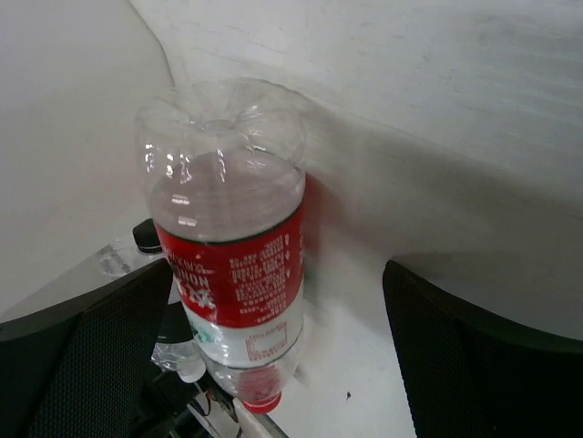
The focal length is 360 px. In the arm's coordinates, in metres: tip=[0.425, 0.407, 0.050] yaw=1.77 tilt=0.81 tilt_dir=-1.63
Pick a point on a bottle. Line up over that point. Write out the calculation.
Bottle: pixel (232, 265)
Where the gripper would land: (276, 264)
Offset right in the picture: about 0.000 m
Offset up in the picture: about 0.013 m
Picture right, in the arm's axes = (cos(yaw), sin(yaw)) = (cos(1.77), sin(1.77)) = (-0.198, 0.980)
Picture up, in the arm's axes = (-sin(yaw), cos(yaw)) = (-0.980, -0.198)
Move = offset right * picture right + offset up * picture up = 0.000 * (-0.198, 0.980) + 0.013 * (-0.980, -0.198) = (-0.013, -0.003) m
Target = tip + move = (0.425, 0.407) + (-0.013, -0.003) = (0.412, 0.404) m
Length of the move = sqrt((-0.013)^2 + (-0.003)^2) = 0.013 m
Lined up to begin with (within 0.02 m)? 0.013 < 0.02, so yes
